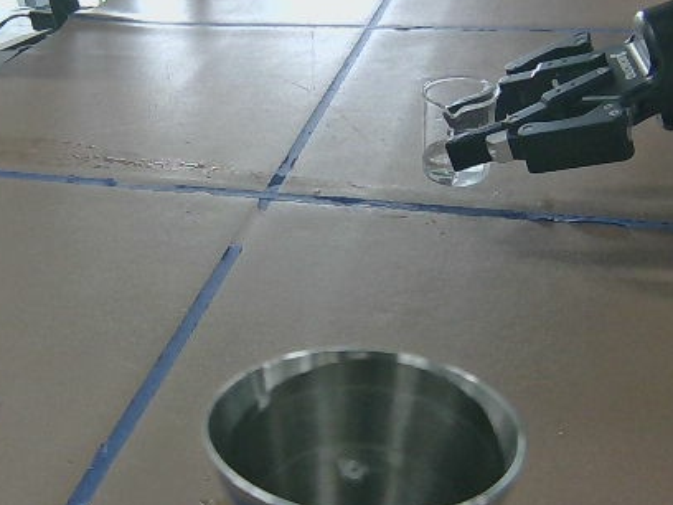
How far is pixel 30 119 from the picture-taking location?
0.733 m

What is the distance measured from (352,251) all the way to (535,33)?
0.466m

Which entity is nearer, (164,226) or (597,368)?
(597,368)

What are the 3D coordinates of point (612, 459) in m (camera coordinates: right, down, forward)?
(0.128, 0.096, 0.361)

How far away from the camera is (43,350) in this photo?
0.444 metres

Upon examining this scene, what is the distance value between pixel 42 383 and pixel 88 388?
0.093 feet

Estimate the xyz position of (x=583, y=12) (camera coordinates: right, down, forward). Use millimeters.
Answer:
(284, -277, 909)

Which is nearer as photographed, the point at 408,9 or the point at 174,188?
the point at 174,188

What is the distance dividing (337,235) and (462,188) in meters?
0.109

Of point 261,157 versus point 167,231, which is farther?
point 261,157

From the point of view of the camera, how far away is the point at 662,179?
577mm

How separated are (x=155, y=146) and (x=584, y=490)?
0.465m

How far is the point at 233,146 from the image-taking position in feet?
2.171

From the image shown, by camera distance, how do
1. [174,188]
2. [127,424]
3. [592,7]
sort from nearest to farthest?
1. [127,424]
2. [174,188]
3. [592,7]

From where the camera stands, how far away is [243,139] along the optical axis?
67.4cm

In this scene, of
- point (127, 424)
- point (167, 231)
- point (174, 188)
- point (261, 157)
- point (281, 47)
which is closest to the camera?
point (127, 424)

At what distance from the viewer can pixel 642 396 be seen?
395 mm

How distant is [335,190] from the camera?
1.932 feet

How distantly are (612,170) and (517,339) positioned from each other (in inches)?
8.57

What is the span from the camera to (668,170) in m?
0.586

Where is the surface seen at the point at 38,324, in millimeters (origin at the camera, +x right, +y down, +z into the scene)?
(-184, 44, 465)

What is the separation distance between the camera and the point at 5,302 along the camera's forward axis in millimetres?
484

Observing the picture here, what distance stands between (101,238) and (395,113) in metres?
0.296
